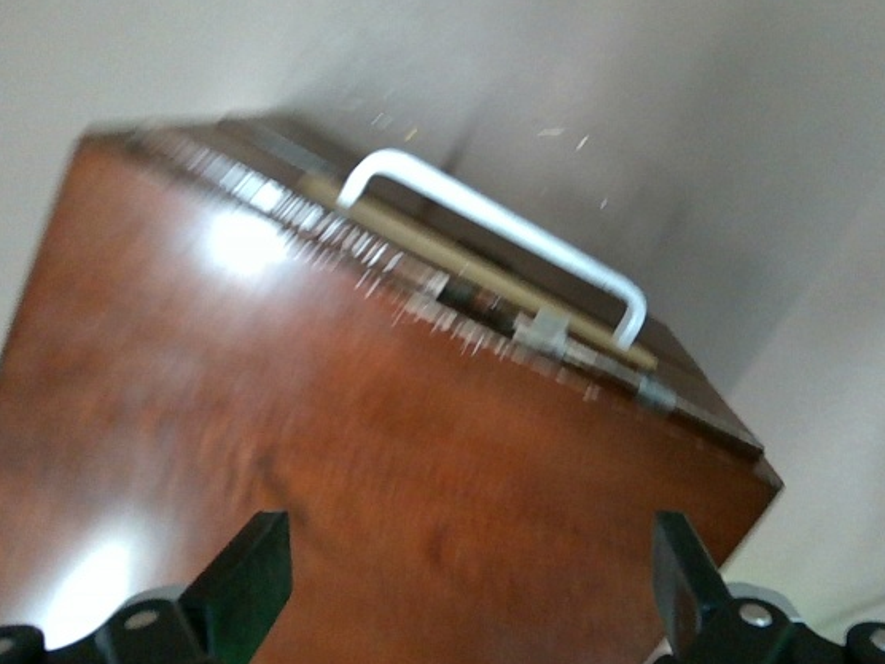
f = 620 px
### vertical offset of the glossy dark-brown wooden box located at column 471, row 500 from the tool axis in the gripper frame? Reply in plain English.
Go 0.046 metres down.

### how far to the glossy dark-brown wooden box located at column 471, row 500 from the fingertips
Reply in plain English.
roughly 0.130 metres

